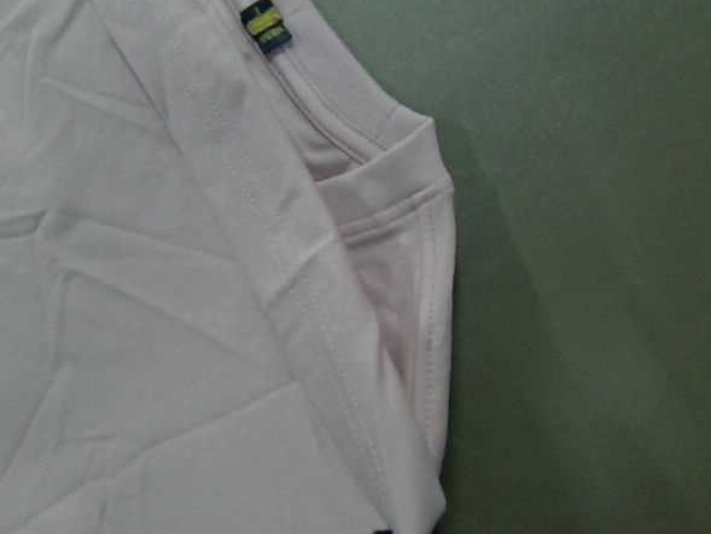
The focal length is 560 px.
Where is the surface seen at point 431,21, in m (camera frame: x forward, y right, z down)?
(0.184, 0.025, -0.081)

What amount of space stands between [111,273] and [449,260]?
11.9 centimetres

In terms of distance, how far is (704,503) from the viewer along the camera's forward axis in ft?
0.588

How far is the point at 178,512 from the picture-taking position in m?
0.197

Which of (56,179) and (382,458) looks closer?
(382,458)

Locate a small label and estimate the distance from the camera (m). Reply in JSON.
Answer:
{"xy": [264, 24], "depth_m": 0.189}

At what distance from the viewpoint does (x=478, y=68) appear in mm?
183

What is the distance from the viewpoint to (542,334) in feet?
0.601

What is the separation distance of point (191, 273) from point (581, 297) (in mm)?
132

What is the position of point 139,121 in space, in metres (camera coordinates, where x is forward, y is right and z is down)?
(0.197, -0.076, -0.051)

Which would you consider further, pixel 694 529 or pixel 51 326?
pixel 51 326

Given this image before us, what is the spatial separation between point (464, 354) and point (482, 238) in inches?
1.54

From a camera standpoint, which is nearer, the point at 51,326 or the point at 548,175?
the point at 548,175

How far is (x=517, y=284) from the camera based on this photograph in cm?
18.4

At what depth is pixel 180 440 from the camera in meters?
0.197

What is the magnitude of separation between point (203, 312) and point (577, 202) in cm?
13.1

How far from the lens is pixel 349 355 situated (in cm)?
15.8

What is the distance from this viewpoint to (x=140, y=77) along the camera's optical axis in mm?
195
